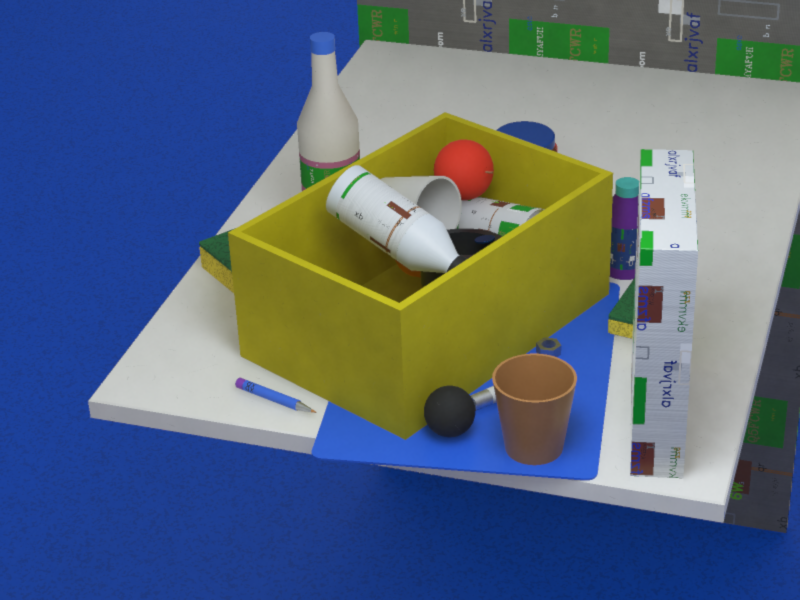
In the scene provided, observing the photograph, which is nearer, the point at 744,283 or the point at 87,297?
the point at 744,283

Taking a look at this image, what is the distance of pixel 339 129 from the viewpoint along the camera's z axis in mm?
2167

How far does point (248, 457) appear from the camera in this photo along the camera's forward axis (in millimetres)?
3355

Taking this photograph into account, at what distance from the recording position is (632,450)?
1866 mm

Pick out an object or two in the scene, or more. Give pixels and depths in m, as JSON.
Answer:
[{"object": "bottle", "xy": [624, 229], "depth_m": 2.174}, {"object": "cup", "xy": [534, 421], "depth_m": 1.859}]

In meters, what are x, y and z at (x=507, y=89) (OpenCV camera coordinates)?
(0.162, -0.318, 2.678)

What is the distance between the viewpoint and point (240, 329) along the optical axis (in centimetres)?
207.2

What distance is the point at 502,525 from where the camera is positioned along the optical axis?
3.162 m

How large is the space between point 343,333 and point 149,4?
3.445 meters

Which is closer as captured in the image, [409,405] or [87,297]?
[409,405]

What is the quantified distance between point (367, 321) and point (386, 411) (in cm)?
11.2

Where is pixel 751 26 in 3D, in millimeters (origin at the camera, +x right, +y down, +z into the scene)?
(523, -407, 2639)

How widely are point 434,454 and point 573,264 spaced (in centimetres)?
31.7

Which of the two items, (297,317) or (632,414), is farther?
(297,317)

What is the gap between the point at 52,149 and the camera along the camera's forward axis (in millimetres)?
4444

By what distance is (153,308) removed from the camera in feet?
12.487

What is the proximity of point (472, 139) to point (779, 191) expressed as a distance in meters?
0.459

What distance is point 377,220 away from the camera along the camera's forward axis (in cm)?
199.6
